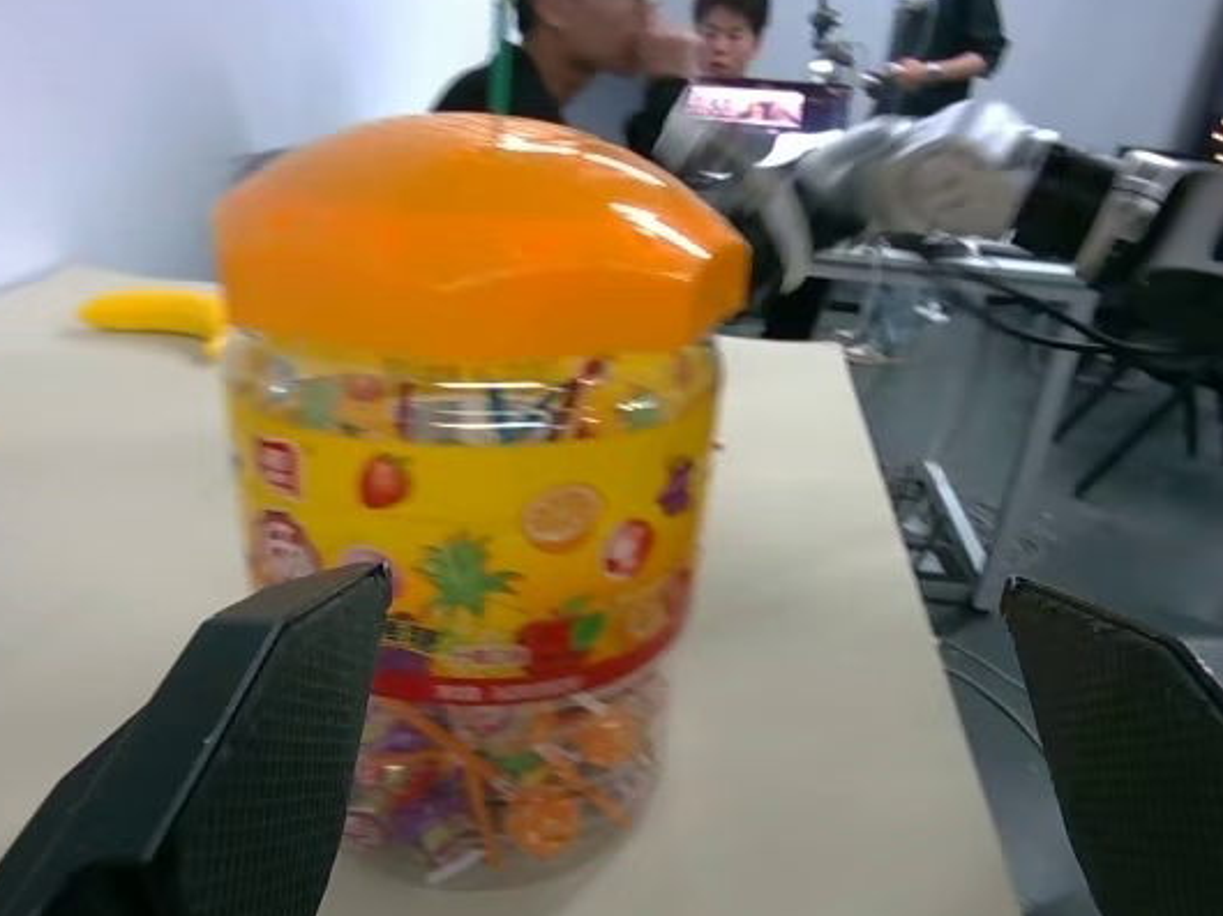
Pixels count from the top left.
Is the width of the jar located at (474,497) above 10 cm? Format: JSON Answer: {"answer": true}
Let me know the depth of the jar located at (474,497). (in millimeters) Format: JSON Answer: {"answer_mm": 204}
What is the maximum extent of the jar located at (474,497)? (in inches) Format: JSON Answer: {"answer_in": 8.0}
